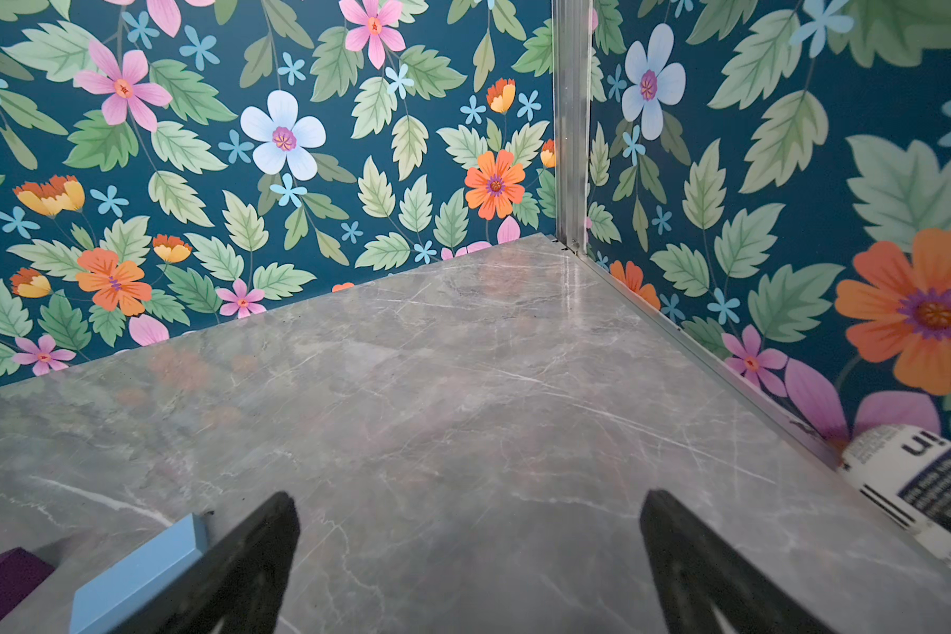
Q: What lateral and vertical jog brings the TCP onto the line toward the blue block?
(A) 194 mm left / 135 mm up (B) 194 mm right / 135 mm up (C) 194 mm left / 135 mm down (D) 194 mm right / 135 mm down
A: (C) 194 mm left / 135 mm down
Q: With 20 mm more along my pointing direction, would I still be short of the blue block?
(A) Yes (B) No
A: (A) Yes
